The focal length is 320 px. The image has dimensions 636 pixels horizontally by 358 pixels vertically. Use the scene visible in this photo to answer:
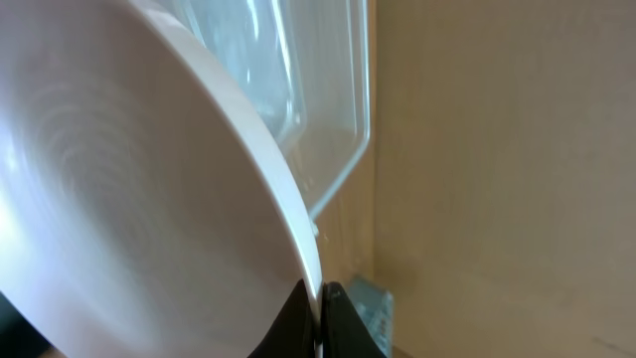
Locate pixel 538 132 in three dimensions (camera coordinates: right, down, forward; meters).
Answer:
(0.355, -0.077, 0.520)

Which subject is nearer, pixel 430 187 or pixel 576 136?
pixel 576 136

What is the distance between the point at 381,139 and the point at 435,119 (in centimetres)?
13.2

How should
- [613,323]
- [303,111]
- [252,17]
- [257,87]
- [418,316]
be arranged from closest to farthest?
[252,17]
[257,87]
[303,111]
[613,323]
[418,316]

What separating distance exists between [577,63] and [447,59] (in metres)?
0.175

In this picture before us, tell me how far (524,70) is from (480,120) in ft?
0.345

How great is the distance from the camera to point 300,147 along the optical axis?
0.447m

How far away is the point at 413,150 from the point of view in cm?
67.3

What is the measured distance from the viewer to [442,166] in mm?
657

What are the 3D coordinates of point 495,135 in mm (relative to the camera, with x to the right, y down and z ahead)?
(308, -77, 562)

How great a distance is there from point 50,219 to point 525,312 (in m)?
0.929

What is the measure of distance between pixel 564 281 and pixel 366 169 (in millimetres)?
469

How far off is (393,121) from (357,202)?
19.3 cm

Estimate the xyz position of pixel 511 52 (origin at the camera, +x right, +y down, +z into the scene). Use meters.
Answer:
(0.285, -0.190, 0.475)

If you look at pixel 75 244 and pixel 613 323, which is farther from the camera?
pixel 613 323

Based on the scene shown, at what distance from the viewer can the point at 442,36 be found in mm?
515

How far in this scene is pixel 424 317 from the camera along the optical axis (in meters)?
1.010

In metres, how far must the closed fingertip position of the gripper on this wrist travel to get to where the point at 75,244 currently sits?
0.119

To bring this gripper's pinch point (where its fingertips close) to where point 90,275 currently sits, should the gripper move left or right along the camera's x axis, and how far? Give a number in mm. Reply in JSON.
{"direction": "left", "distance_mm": 105}

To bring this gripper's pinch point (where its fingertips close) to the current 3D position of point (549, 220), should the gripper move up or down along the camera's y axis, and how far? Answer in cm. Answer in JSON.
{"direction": "down", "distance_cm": 4.2}

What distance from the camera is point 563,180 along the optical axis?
541 mm

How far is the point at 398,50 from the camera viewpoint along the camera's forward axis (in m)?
0.566

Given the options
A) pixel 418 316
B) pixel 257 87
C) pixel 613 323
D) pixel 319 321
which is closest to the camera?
pixel 319 321

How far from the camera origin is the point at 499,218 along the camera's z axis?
655 mm

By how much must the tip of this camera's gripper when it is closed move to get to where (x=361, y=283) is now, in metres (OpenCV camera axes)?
(0.111, 0.238, 0.749)

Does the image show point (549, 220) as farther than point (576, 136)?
Yes

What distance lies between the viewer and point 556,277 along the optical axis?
662mm
